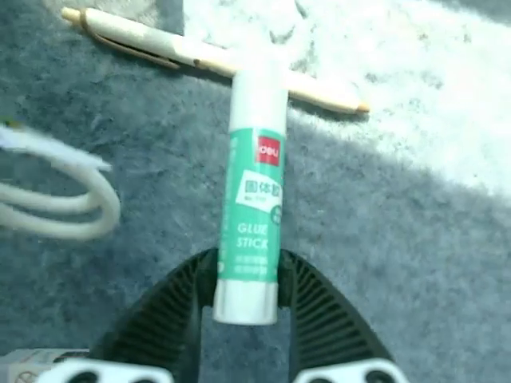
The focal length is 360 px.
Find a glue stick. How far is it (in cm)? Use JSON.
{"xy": [254, 215], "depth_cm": 11.9}
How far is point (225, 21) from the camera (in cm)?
16.8
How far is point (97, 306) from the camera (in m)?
0.155
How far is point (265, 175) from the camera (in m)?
0.122
